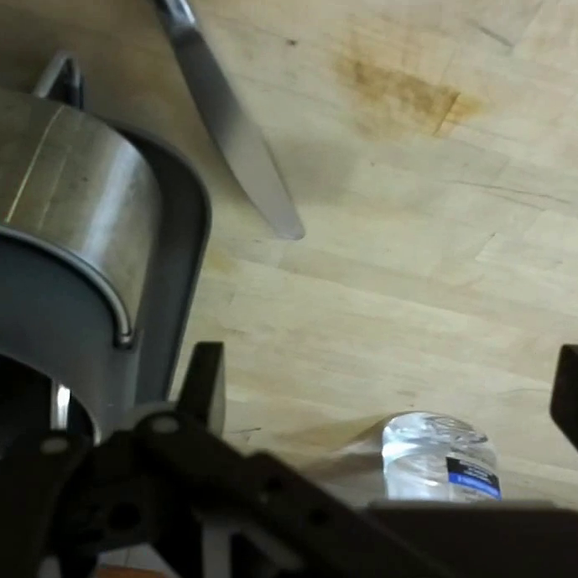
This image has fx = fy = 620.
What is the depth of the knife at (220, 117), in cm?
31.0
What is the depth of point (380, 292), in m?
0.380
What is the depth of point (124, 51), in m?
0.270
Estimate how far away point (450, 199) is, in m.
0.319
